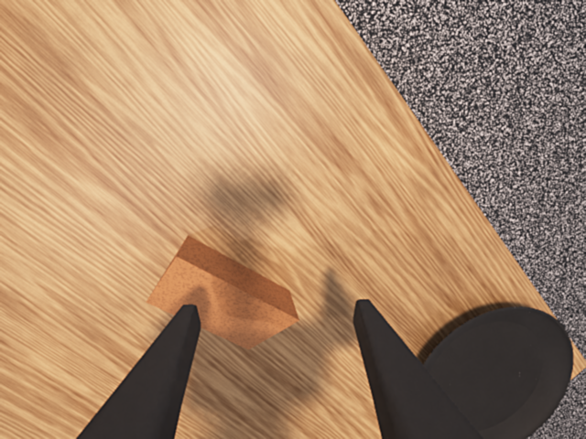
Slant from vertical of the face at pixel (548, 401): 59°
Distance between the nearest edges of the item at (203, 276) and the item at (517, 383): 10.9 cm
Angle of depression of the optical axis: 73°
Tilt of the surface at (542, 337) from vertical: 68°
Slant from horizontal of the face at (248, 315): 35°
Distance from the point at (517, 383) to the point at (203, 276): 26.4 cm
